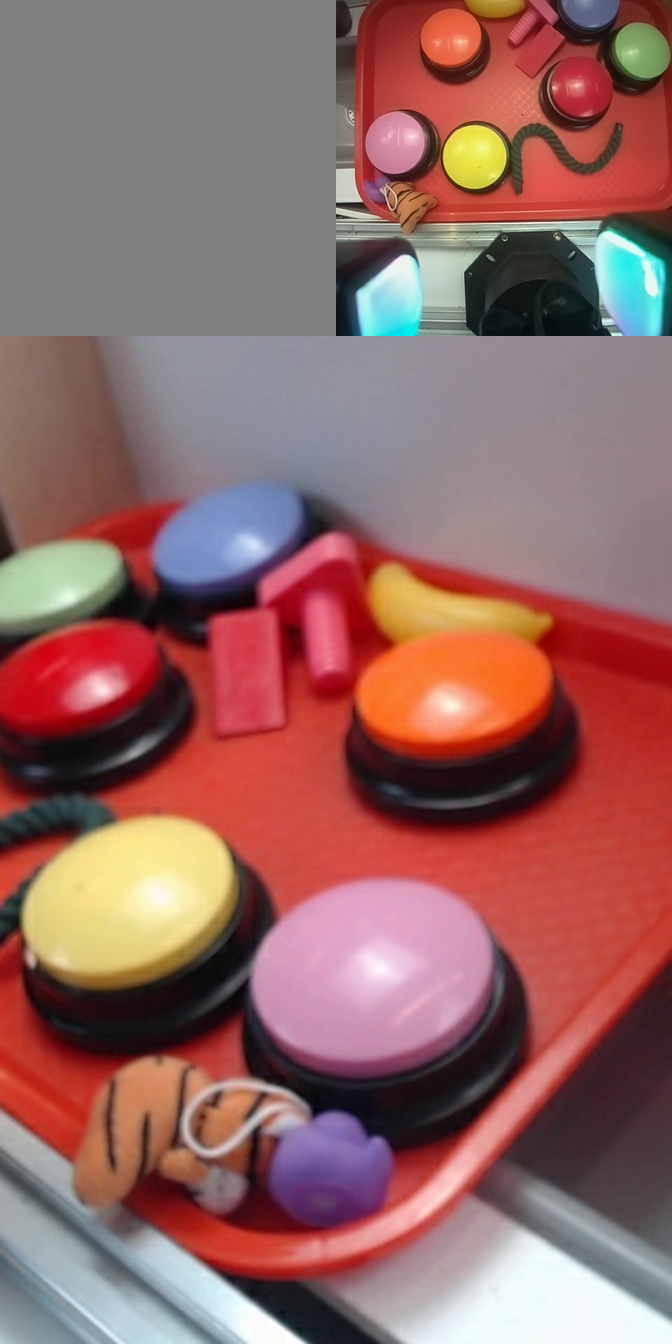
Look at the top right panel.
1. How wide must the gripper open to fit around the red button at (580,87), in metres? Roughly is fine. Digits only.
0.07
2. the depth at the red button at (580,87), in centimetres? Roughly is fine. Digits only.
26
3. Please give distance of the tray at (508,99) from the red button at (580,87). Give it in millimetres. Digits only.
88
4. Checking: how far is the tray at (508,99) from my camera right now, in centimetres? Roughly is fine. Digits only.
30
